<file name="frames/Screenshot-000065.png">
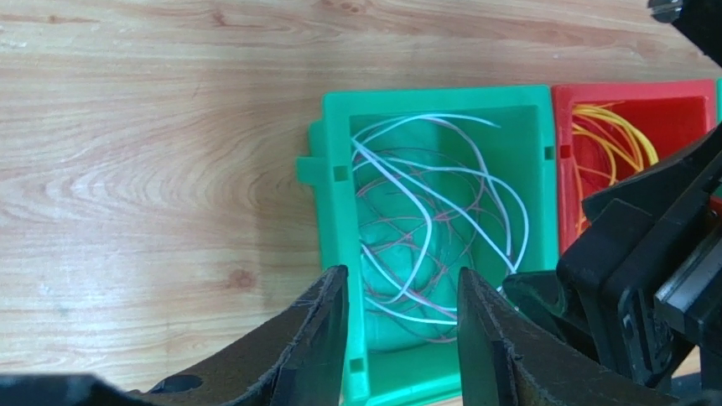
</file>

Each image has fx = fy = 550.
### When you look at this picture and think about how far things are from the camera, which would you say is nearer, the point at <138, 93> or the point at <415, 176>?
The point at <138, 93>.

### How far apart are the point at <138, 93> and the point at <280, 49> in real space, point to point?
7.7 cm.

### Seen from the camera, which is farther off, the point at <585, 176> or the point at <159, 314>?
The point at <585, 176>.

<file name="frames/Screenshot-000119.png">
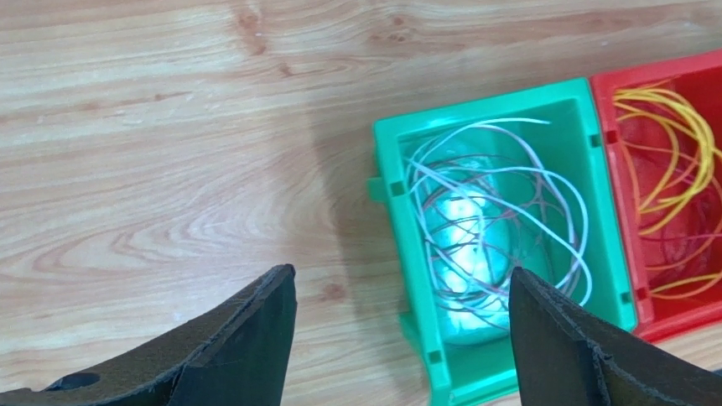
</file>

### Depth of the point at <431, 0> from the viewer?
35.2 cm.

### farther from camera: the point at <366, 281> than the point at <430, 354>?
Yes.

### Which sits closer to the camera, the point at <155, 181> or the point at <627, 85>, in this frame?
The point at <627, 85>.

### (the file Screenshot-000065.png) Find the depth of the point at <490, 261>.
33.3 cm.

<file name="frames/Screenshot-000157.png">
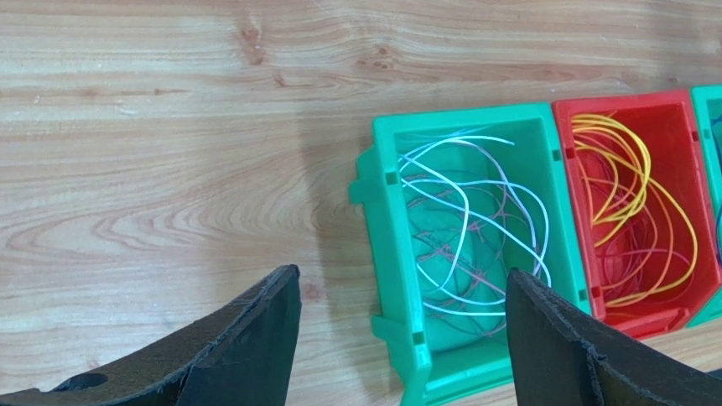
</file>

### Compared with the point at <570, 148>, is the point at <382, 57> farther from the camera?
Yes.

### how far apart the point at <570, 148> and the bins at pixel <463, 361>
15.6 cm.

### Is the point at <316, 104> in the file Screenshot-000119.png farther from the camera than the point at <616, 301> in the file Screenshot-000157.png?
No.

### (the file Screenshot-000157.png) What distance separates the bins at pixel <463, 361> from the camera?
35.7 cm.

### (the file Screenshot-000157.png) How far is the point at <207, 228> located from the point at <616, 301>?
30.4 cm.

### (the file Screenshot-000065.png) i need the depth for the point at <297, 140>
31.4 cm.

